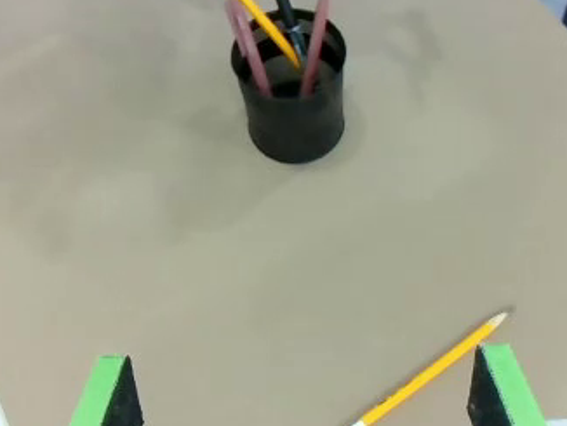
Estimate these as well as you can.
Question: Where along the depth axis is point [364, 51], counting from the camera?
Answer: 0.556 meters

Question: depth from camera for point [409, 169]
Answer: 0.507 meters

Question: Can you tell how far point [306, 179] is from the camera?
Answer: 0.510 meters

Question: how far apart point [275, 275] and point [465, 115]
Answer: 0.212 meters

Question: Depth of point [183, 306] from the viewer?
Answer: 0.477 meters

Question: Estimate the distance that separates point [306, 179] and point [486, 219].
Answer: 0.148 meters

